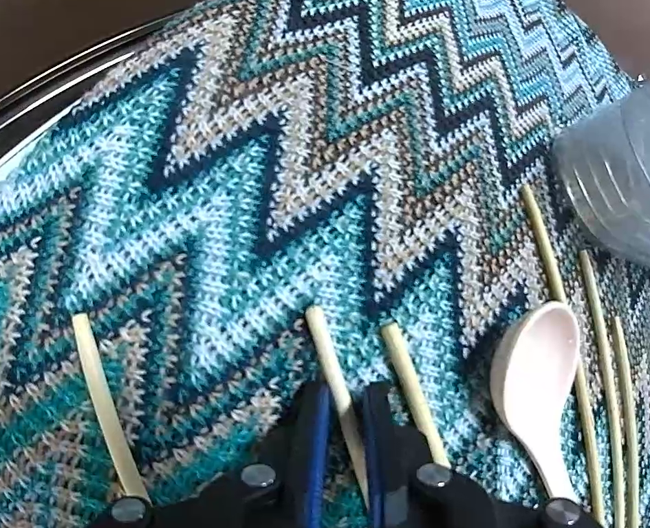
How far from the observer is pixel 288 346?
11.9cm

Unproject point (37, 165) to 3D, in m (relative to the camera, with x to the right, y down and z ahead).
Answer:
(-0.087, -0.031, 0.104)

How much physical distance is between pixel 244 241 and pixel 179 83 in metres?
0.059

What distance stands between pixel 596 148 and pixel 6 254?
9.59 inches

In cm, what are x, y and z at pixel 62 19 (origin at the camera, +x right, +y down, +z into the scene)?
(-11.1, -10.3, 13.0)

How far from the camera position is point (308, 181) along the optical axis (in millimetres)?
138

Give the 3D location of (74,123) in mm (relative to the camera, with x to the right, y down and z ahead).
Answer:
(-79, -45, 111)

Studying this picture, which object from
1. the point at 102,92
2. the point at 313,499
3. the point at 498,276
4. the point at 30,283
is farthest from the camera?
the point at 498,276

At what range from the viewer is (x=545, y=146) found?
207 mm

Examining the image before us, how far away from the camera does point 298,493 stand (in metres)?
0.073

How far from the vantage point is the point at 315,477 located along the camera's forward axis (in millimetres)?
79

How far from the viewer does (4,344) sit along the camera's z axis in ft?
0.287

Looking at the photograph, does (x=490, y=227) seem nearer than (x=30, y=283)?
No

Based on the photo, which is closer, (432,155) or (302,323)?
(302,323)

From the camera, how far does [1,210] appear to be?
96mm

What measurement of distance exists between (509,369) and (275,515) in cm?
8.9

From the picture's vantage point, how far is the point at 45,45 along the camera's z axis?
0.443 feet

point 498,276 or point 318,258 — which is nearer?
point 318,258

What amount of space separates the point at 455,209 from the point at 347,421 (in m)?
0.093

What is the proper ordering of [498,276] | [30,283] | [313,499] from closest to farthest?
[313,499], [30,283], [498,276]

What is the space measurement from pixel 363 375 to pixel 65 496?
3.73 inches

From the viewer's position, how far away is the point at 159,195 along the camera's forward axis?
11.8 cm

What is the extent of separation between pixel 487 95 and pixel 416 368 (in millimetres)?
149
